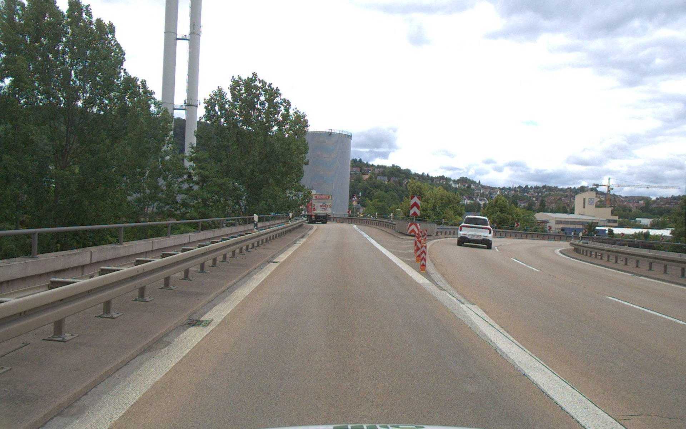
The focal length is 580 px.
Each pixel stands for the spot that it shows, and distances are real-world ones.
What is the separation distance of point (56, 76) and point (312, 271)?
3625 cm

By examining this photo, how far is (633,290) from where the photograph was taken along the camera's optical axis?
46.4ft

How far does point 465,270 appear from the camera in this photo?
53.5ft

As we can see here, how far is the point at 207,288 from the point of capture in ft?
34.2

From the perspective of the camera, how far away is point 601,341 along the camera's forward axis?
24.1 ft

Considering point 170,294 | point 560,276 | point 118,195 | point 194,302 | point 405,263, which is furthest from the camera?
point 118,195

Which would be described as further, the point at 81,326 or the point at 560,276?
the point at 560,276

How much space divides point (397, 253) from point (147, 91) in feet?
89.3

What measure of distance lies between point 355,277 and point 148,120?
33478 millimetres

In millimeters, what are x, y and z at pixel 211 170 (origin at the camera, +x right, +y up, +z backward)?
(-10455, 2914, -43880)

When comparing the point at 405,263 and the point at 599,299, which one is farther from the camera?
the point at 405,263

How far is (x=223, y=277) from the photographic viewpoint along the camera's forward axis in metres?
12.2

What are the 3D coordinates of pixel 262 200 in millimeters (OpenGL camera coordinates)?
(-6463, 735, -43424)

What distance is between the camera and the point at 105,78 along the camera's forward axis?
148ft

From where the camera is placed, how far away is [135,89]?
43.5m

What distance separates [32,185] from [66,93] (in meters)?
7.14

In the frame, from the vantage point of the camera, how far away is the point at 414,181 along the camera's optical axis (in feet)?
211

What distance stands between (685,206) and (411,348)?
194ft

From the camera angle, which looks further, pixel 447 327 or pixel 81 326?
pixel 447 327

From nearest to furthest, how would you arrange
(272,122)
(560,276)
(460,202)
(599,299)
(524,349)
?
(524,349)
(599,299)
(560,276)
(272,122)
(460,202)

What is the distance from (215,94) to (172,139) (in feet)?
15.9

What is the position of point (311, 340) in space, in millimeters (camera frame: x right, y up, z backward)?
(-443, -1460, -6845)

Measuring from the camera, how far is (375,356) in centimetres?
614
